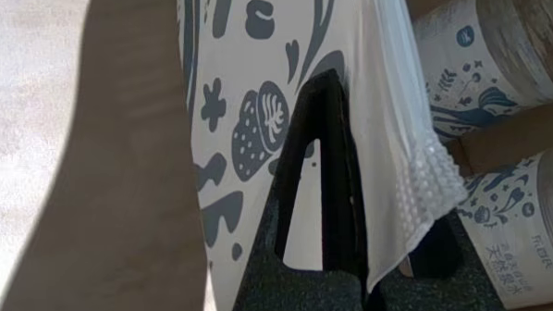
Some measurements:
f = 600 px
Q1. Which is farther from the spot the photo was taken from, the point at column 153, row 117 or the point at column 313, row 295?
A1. point at column 153, row 117

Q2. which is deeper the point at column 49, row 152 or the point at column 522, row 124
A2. point at column 522, row 124

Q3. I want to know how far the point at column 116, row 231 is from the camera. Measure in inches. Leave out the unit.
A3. 8.7

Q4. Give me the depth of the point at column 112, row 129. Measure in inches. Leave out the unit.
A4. 9.1

